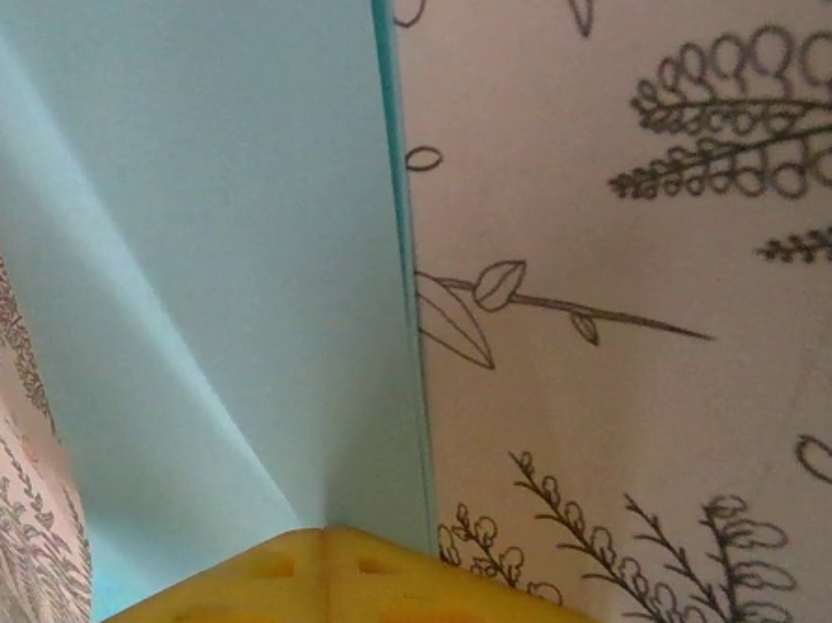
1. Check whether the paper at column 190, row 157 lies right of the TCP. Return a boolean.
False
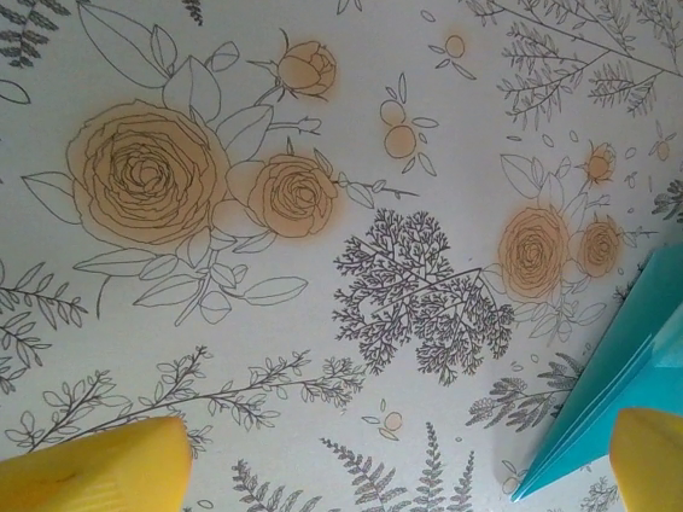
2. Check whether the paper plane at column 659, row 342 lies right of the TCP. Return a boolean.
True
